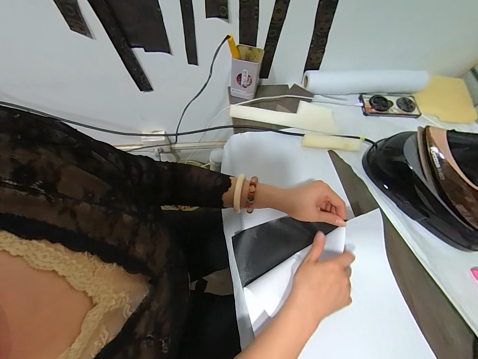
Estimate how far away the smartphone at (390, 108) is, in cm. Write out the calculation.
Opposite edges: (361, 106), (419, 108)
Physical size across the line of sight ~ 16.9 cm
Size in the image = sqrt((419 - 361)**2 + (108 - 106)**2) = 58 px
Focal length ~ 200 px
Depth = focal length * physical size / size in the image = 200 * 16.9 / 58 = 58.3 cm
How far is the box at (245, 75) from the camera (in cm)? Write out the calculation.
Opposite edges: (249, 45), (239, 98)
Physical size across the line of sight ~ 14.6 cm
Size in the image = sqrt((249 - 239)**2 + (98 - 45)**2) = 54 px
Depth = focal length * physical size / size in the image = 200 * 14.6 / 54 = 54.1 cm
